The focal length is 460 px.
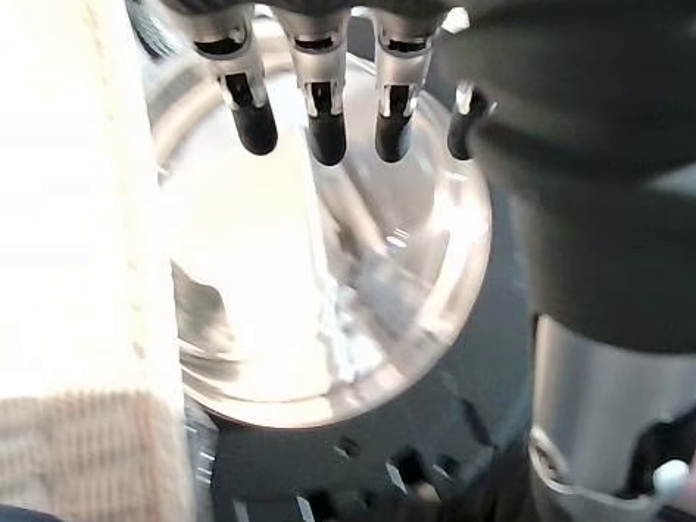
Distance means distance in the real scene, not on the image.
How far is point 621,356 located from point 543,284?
0.01 meters

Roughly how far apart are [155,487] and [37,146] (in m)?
0.20

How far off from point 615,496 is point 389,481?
0.24 m

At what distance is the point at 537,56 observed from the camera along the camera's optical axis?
0.05 m

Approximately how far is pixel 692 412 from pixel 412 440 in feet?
0.86

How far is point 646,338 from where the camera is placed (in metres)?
0.06

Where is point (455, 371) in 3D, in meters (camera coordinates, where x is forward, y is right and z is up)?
(0.329, 0.077, -0.080)

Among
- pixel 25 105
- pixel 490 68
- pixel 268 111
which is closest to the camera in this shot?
pixel 490 68

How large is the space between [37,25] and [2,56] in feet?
0.14

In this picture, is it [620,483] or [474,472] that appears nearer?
[620,483]

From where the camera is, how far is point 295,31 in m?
0.12

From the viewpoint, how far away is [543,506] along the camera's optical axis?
90 millimetres

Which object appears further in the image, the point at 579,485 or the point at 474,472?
the point at 474,472

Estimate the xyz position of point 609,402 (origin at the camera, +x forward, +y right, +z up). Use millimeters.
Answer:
(70, 39, -21)

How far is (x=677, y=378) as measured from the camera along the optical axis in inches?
2.53

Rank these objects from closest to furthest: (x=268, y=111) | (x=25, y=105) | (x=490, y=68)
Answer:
(x=490, y=68), (x=268, y=111), (x=25, y=105)

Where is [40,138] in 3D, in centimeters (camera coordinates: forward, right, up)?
(26.7, -17.9, 7.1)

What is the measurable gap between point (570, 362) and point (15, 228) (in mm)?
267

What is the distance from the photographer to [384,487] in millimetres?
298

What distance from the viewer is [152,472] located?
197mm

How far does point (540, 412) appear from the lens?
0.267 feet

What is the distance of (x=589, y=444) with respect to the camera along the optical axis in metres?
0.08

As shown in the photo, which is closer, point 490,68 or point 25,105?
point 490,68
